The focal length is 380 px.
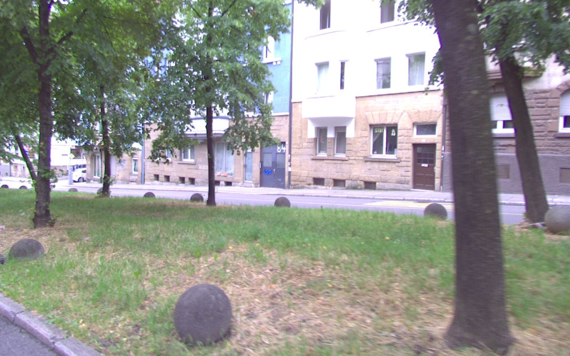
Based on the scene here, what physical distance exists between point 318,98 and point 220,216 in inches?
493

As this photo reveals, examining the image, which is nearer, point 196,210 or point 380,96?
point 196,210

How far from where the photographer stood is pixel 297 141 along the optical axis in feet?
72.6

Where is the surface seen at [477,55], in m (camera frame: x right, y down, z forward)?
(1.33, -0.83, 2.68)

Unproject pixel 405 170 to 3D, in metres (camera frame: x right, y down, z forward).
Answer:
(5.67, -0.37, 18.25)

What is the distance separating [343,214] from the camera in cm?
816

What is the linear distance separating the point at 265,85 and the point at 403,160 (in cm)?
900

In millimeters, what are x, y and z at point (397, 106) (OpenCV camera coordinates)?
(5371, -3321, 18376)

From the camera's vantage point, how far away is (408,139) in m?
18.1

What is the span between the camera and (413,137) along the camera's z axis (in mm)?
17947

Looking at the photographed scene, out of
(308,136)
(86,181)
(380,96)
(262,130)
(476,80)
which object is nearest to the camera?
(476,80)

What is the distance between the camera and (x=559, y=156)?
14.6m

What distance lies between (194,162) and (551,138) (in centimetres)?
2126

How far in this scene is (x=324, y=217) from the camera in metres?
7.49

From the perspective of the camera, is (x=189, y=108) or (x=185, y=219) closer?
(x=185, y=219)

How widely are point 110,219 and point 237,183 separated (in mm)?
16851

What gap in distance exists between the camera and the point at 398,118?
18358 mm

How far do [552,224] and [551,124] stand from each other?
1073 centimetres

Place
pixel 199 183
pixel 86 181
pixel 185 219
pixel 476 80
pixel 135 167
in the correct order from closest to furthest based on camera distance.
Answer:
pixel 476 80 < pixel 185 219 < pixel 199 183 < pixel 135 167 < pixel 86 181

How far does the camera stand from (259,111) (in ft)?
36.4

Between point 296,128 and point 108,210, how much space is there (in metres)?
13.3

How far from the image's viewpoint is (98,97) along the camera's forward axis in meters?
17.3
